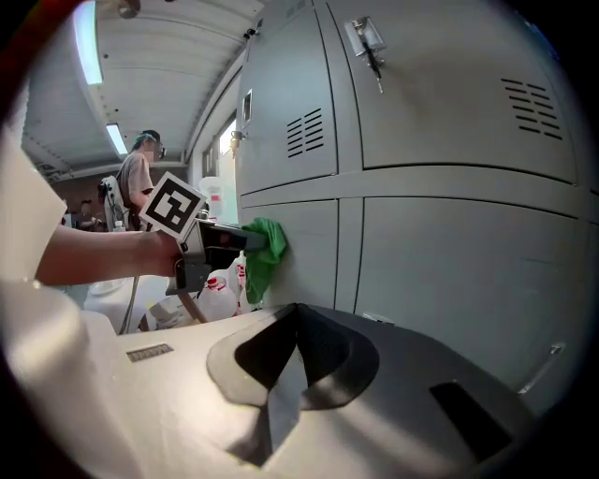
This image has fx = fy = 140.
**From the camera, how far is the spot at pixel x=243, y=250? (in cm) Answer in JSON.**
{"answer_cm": 20.8}

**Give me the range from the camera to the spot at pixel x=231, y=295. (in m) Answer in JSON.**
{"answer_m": 0.879}

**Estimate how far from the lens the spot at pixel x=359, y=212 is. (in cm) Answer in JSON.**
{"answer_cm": 15.3}

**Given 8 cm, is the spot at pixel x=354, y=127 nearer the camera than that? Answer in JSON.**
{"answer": false}

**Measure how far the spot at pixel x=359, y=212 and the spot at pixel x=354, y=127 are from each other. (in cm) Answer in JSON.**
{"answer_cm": 10.2}

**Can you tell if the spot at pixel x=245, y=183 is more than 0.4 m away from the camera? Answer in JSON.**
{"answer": false}

